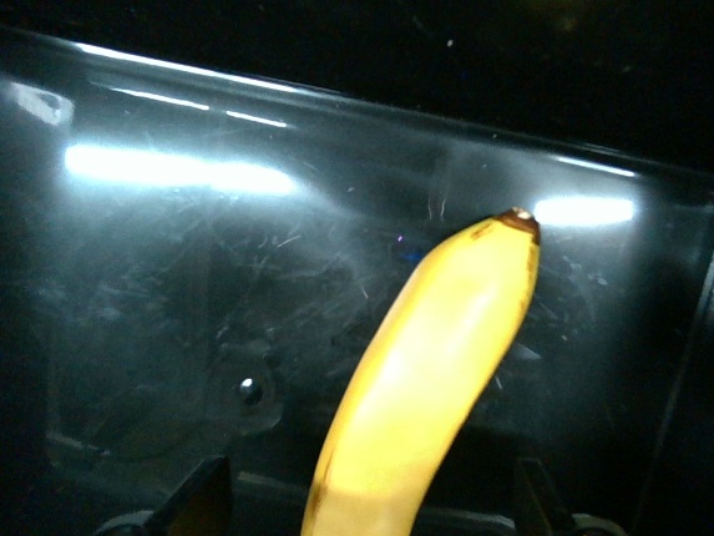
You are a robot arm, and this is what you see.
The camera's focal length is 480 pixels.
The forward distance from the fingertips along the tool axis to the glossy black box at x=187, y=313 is 1.7 centimetres.
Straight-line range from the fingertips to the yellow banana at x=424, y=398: 5.0 centimetres.
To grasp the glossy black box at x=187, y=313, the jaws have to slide left.
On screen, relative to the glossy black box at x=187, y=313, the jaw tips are lower.
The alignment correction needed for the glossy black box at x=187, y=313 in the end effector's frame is 6.8 centimetres left and 5.8 centimetres up.
